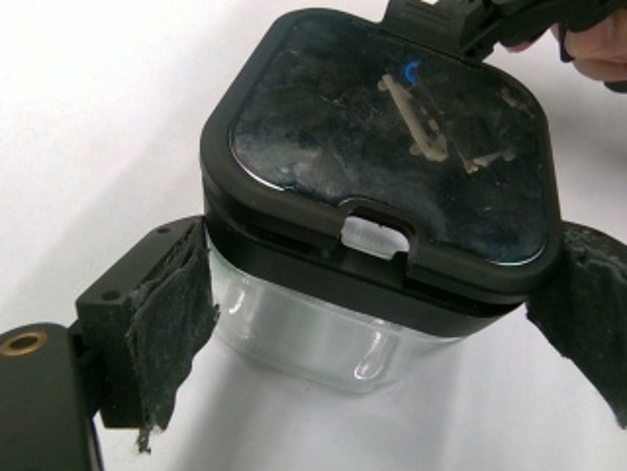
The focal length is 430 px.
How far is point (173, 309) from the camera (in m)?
0.078
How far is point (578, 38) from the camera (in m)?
0.169
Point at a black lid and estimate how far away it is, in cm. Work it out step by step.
Position in the image: (365, 128)
Opposite edges: (214, 113), (559, 236)
Size in the image = √((559 − 214)² + (236 − 113)²) = 366 px
Real size ≈ 7.1 cm
Depth = focal length × real size ÷ size in the image = 430 × 7.1 ÷ 366 = 8.3 cm
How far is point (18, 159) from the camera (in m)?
0.171
